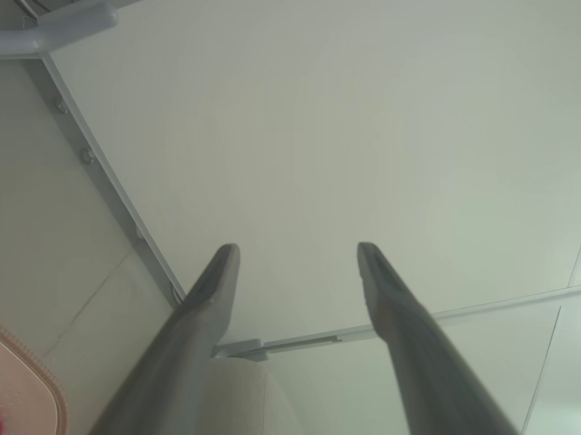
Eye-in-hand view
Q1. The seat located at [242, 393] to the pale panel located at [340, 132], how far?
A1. 57.7 centimetres.

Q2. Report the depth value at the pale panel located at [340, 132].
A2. 62.0 centimetres.

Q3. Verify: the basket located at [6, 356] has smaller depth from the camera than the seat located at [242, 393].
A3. Yes.

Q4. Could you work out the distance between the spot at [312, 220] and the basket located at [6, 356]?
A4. 58.0 centimetres.

